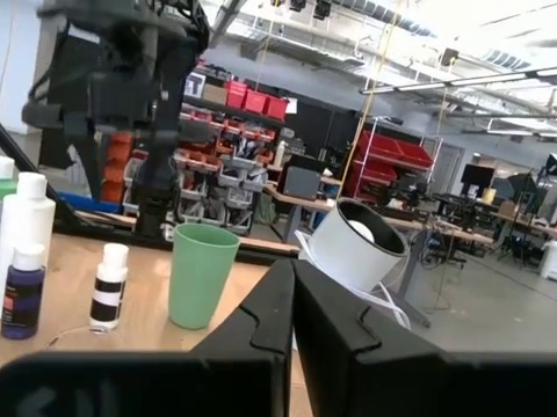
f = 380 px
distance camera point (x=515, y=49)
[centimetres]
455.0 centimetres.

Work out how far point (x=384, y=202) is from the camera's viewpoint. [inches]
115.2 inches.

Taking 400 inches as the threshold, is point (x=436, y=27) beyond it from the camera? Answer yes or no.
No.

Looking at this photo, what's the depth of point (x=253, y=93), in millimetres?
2199 millimetres.

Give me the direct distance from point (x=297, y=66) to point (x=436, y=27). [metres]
1.652 metres.

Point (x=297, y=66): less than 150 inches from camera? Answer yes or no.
No.

